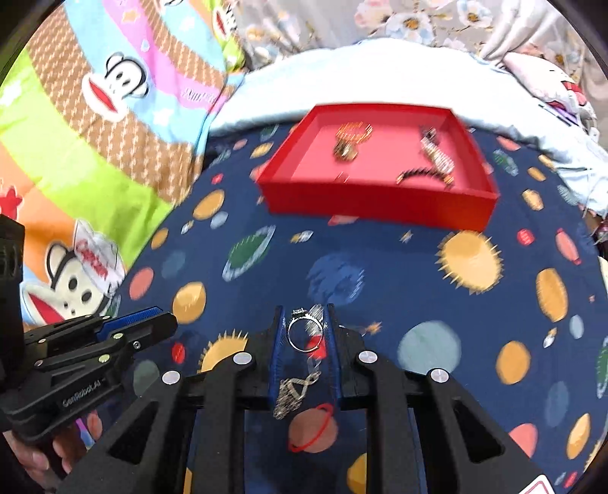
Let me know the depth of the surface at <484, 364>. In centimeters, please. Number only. 12.9
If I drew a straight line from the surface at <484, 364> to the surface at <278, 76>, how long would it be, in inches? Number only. 35.9
